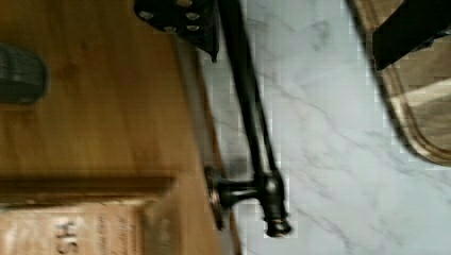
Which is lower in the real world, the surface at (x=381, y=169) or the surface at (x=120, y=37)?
The surface at (x=381, y=169)

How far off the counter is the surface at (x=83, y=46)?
12.7 cm

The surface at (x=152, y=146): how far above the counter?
12.8 cm

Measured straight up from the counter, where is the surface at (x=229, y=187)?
8.7 cm

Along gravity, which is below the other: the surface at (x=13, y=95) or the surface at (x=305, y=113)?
The surface at (x=305, y=113)

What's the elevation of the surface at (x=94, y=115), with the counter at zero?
12.8 cm

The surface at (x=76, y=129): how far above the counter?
12.8 cm

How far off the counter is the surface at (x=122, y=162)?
12.8 cm

